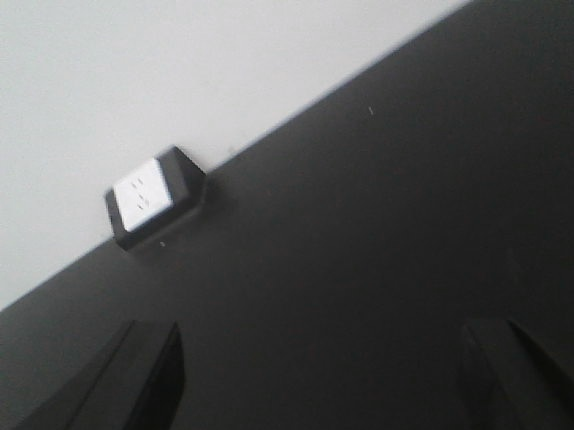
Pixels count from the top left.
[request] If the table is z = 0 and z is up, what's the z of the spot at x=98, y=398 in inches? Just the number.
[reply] 8.8
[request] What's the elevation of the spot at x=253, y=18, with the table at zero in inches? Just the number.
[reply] 5.3
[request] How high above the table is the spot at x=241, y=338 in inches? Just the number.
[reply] 0.0
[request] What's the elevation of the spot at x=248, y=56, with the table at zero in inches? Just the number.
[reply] 4.0
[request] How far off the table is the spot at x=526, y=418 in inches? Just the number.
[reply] 7.3
